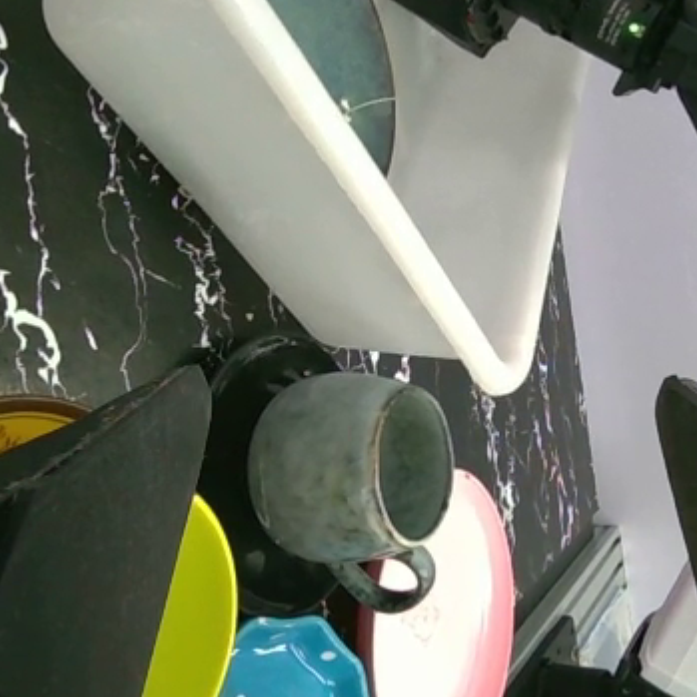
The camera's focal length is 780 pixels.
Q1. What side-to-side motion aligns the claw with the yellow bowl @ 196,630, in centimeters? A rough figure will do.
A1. Left by 10 centimeters.

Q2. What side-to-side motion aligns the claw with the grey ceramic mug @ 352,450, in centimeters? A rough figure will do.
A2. Left by 4 centimeters.

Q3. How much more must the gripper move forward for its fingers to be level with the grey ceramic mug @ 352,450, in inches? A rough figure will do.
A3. 4 inches.

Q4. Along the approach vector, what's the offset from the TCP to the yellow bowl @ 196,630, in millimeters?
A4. 15 millimeters.

